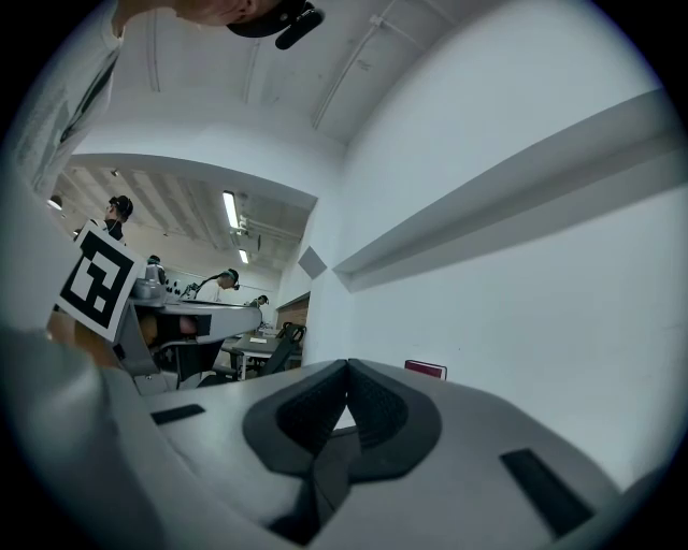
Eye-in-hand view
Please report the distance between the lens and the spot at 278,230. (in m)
3.2m
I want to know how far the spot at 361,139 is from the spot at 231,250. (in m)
5.6m
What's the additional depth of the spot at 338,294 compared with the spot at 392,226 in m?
0.5m
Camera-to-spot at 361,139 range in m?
1.3m
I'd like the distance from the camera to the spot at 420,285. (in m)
0.6m
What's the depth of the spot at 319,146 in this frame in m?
1.6m
